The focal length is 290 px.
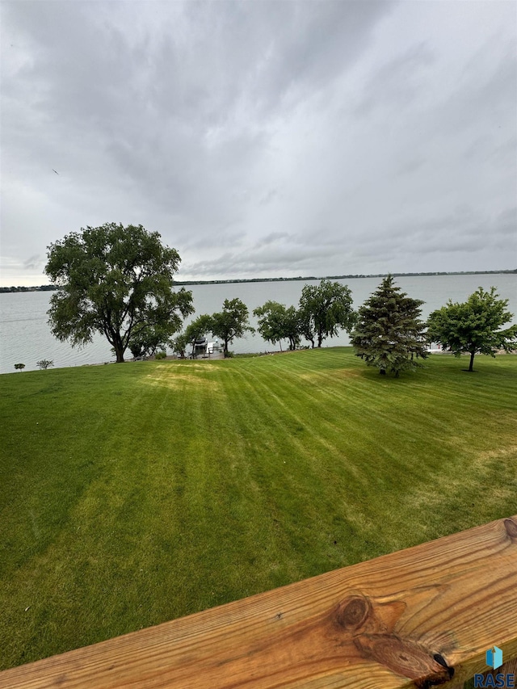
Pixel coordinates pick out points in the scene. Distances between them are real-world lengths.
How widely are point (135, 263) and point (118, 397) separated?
14897 millimetres

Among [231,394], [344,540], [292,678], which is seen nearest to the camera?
[292,678]

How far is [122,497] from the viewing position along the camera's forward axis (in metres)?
4.80

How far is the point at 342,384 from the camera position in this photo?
13.8 meters

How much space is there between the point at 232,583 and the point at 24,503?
11.3ft

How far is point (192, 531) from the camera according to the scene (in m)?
4.31

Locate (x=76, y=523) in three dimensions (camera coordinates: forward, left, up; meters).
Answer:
(4.24, 2.66, -2.62)

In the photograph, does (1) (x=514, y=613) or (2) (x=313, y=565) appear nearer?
(1) (x=514, y=613)

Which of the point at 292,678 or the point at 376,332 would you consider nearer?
the point at 292,678

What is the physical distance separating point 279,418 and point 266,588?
537 centimetres

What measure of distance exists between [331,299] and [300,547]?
34153 millimetres

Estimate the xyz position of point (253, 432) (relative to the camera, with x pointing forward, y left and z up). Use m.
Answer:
(7.76, 0.14, -2.35)

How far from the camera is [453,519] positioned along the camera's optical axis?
188 inches

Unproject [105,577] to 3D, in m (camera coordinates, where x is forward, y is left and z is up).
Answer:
(3.55, 1.87, -2.85)

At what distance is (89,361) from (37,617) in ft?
124

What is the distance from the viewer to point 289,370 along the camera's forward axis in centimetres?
1830

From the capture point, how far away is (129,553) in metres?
3.88

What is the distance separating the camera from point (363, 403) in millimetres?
10828

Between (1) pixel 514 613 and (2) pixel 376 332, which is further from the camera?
(2) pixel 376 332

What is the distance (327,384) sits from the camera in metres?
13.8

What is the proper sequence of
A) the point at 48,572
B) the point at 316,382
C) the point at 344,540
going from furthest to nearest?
the point at 316,382 → the point at 344,540 → the point at 48,572

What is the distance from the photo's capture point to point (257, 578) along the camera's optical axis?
145 inches

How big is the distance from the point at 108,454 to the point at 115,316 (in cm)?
1723
